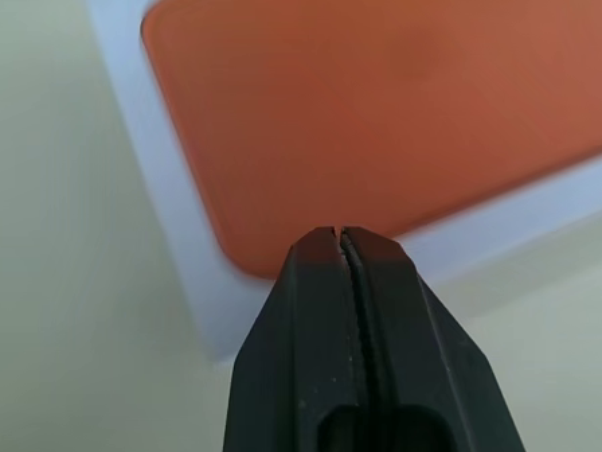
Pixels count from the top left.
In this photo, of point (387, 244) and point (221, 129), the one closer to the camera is point (387, 244).
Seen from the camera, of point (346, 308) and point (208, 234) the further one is point (208, 234).
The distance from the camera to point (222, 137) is 108 millimeters.
